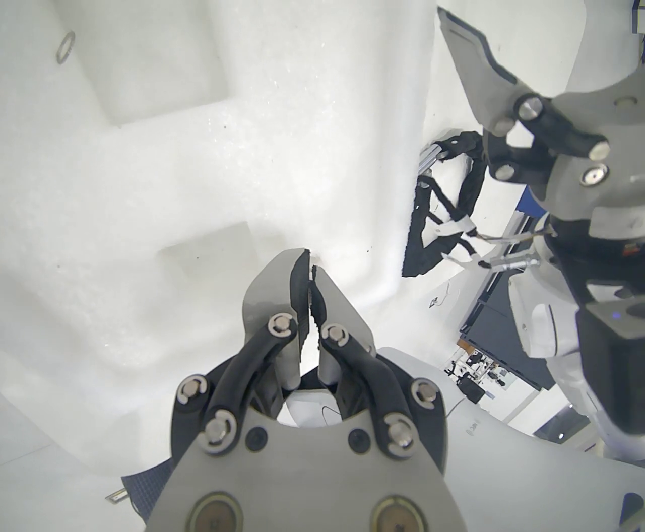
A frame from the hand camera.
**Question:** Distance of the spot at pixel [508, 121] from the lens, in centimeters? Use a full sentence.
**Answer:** The spot at pixel [508, 121] sits 9.5 cm from the camera.

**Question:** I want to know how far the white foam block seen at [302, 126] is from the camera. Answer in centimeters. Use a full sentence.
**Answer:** The white foam block seen at [302, 126] appears at a camera distance of 17.0 cm.

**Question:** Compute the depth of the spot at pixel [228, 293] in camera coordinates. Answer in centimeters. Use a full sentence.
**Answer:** The range from the camera to the spot at pixel [228, 293] is 19.7 cm.

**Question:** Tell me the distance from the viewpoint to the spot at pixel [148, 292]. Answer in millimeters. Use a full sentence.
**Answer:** The estimated depth of the spot at pixel [148, 292] from the camera is 157 mm.

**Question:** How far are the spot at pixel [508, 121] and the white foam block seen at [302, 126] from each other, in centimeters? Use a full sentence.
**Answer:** In the real scene, the spot at pixel [508, 121] and the white foam block seen at [302, 126] are separated by 12.3 cm, point to point.

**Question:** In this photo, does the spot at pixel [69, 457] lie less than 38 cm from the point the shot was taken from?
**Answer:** yes

